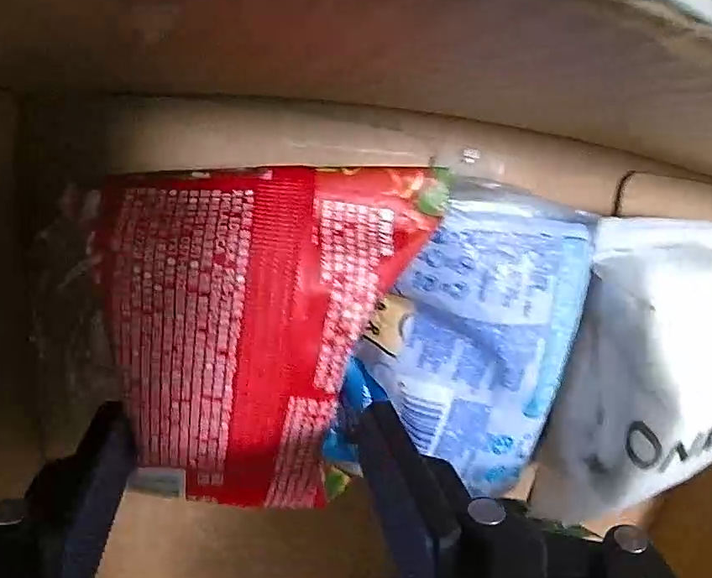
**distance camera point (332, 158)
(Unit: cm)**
14.4 cm

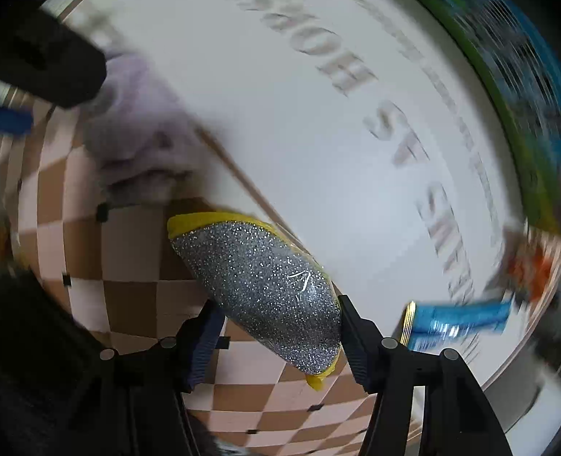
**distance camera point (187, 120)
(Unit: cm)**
8.3 cm

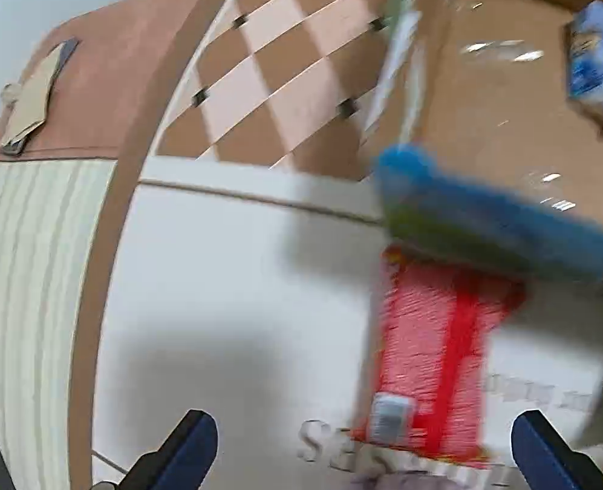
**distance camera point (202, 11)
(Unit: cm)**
26.9 cm

